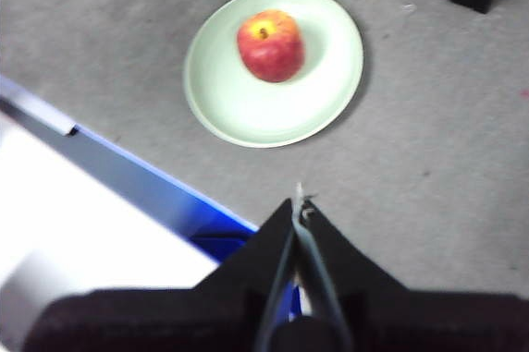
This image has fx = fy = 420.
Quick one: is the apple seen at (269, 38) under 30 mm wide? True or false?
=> false
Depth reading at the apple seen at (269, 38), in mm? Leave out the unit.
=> 421
